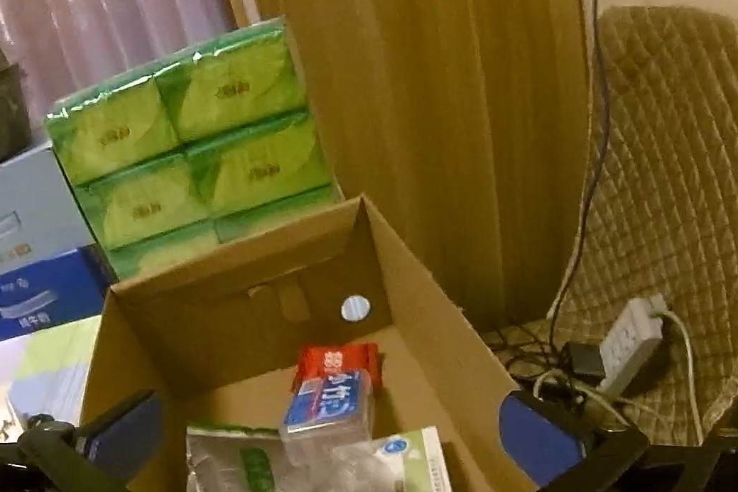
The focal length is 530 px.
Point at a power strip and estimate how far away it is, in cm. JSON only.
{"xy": [635, 336], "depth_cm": 61.9}
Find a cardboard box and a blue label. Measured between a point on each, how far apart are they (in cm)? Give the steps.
Cardboard box: at (15, 214), depth ≈ 52.8 cm
Blue label: at (331, 400), depth ≈ 34.8 cm
Difference in the image plane ≈ 39.0 cm
Depth difference = 52.8 − 34.8 = 18.0 cm
Straight-line distance = √(difference in the image plane² + depth difference²) = √(39.0² + 18.0²) = 43.0 cm
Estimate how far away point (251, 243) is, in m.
0.393
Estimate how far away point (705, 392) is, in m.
0.540
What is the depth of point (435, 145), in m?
0.795
